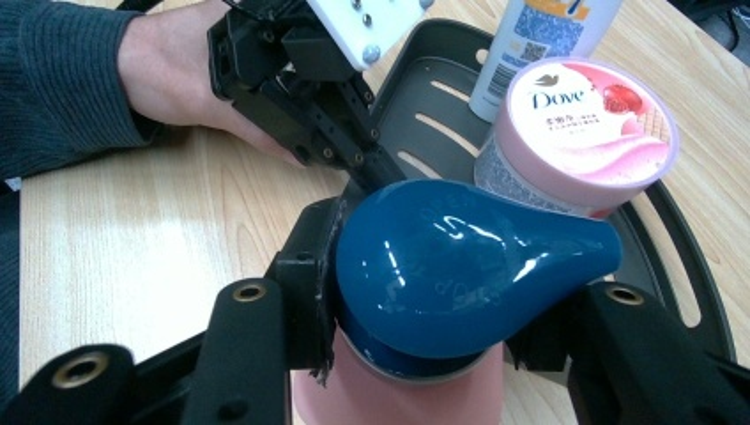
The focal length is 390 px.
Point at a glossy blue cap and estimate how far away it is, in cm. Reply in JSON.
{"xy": [469, 273], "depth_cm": 7.2}
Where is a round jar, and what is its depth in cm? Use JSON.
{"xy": [584, 133], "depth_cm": 20.6}
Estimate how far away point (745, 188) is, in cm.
28.8
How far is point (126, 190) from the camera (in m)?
0.252
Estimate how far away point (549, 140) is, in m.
0.202
